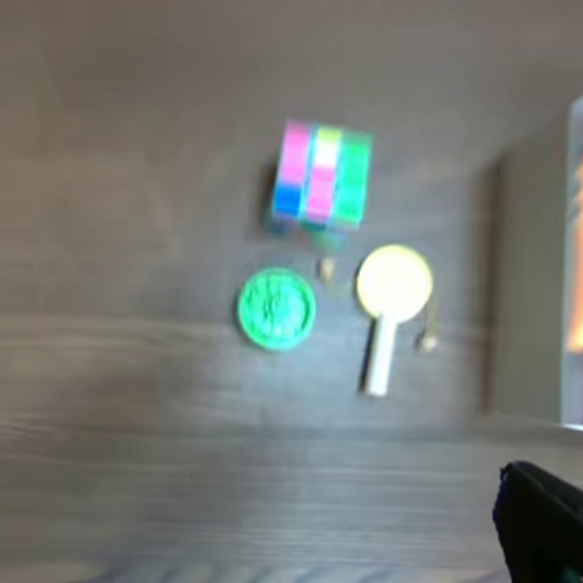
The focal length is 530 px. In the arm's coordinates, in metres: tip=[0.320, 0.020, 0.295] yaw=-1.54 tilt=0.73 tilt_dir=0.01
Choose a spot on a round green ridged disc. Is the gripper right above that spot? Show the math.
Round green ridged disc: at (276, 298)
Going straight down, the gripper lands at: (234, 451)
Error right in the image ~ 0.026 m
Error up in the image ~ 0.099 m
Image right, in the arm's axes = (cos(yaw), sin(yaw)) = (cos(-1.54), sin(-1.54)) = (0.031, -1.000)
Image up, in the arm's axes = (-sin(yaw), cos(yaw)) = (1.000, 0.031)
Move = error right * image right + error up * image up = 0.026 * (0.031, -1.000) + 0.099 * (1.000, 0.031) = (0.100, -0.023) m
Goal = tip + move = (0.320, 0.020) + (0.100, -0.023) = (0.420, -0.003) m
Length of the move = sqrt(0.100**2 + (-0.023)**2) = 0.103 m
Lined up (within 0.02 m)? 0.103 >= 0.02, so no
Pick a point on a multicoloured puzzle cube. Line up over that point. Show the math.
Multicoloured puzzle cube: at (326, 153)
Going straight down, the gripper lands at: (234, 451)
Error right in the image ~ 0.055 m
Error up in the image ~ 0.183 m
Image right, in the arm's axes = (cos(yaw), sin(yaw)) = (cos(-1.54), sin(-1.54)) = (0.031, -1.000)
Image up, in the arm's axes = (-sin(yaw), cos(yaw)) = (1.000, 0.031)
Move = error right * image right + error up * image up = 0.055 * (0.031, -1.000) + 0.183 * (1.000, 0.031) = (0.185, -0.049) m
Goal = tip + move = (0.320, 0.020) + (0.185, -0.049) = (0.505, -0.029) m
Length of the move = sqrt(0.185**2 + (-0.049)**2) = 0.191 m
Already lined up (within 0.02 m)? 0.191 >= 0.02, so no
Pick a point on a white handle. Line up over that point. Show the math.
White handle: at (382, 340)
Going straight down, the gripper lands at: (234, 451)
Error right in the image ~ 0.101 m
Error up in the image ~ 0.074 m
Image right, in the arm's axes = (cos(yaw), sin(yaw)) = (cos(-1.54), sin(-1.54)) = (0.031, -1.000)
Image up, in the arm's axes = (-sin(yaw), cos(yaw)) = (1.000, 0.031)
Move = error right * image right + error up * image up = 0.101 * (0.031, -1.000) + 0.074 * (1.000, 0.031) = (0.077, -0.099) m
Goal = tip + move = (0.320, 0.020) + (0.077, -0.099) = (0.397, -0.079) m
Length of the move = sqrt(0.077**2 + (-0.099)**2) = 0.125 m
Already lined up (within 0.02 m)? 0.125 >= 0.02, so no
